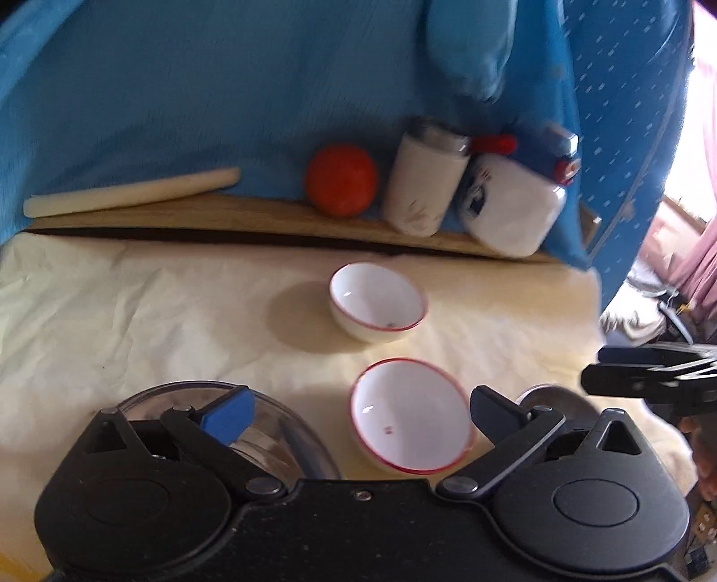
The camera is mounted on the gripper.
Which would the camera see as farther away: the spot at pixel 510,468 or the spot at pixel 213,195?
The spot at pixel 213,195.
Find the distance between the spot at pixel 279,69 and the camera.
Looks like 24.6 cm.
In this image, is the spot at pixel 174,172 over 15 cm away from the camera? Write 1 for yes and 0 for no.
1
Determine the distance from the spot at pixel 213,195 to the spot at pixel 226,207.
It's about 2.8 cm.
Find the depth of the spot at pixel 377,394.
It's roughly 24.9 cm from the lens.
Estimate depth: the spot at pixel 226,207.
The camera is 28.5 cm from the spot at pixel 226,207.
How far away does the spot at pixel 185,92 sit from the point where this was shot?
About 23.5 cm from the camera.
